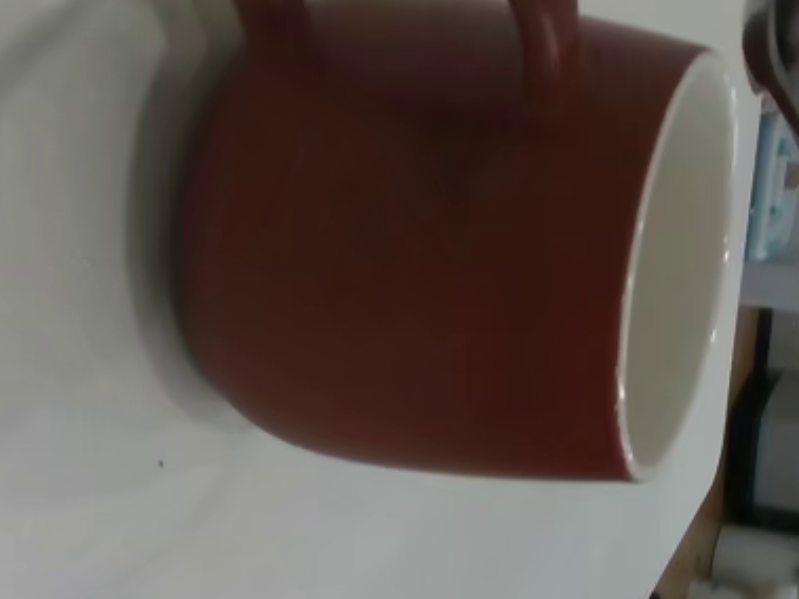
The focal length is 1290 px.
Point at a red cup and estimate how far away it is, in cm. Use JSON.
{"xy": [456, 199], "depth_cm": 21.3}
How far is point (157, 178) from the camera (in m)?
0.24
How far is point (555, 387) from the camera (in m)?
0.22
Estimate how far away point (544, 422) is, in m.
0.22
